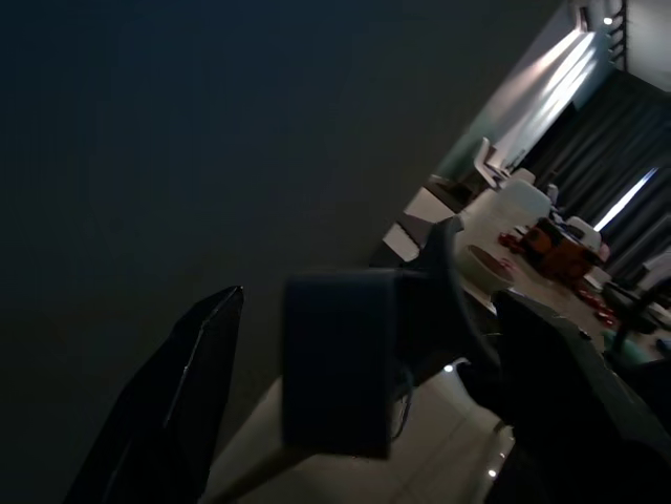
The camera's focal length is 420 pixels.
Looking at the spot at pixel (251,84) and the spot at pixel (371,364), the one further back is the spot at pixel (251,84).
The spot at pixel (204,350) has a depth from the camera of 8.2 centimetres.
The spot at pixel (358,22) is at a depth of 25.2 centimetres.
Along the camera's viewing axis, the spot at pixel (293,320) is 10.1 centimetres out.
From the lens, the spot at pixel (369,49) is about 27.8 centimetres away.
